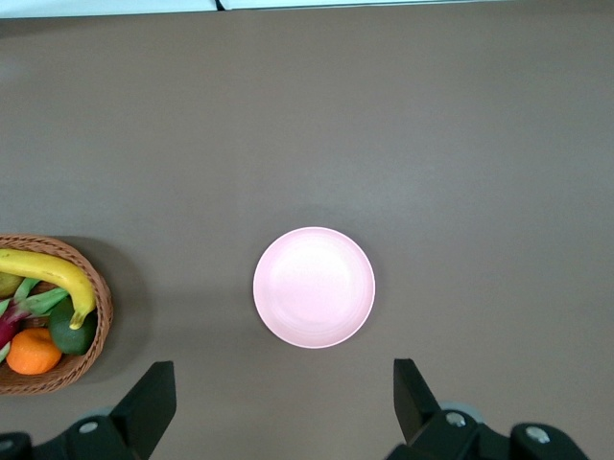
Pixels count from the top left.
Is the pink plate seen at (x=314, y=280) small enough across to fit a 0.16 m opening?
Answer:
No
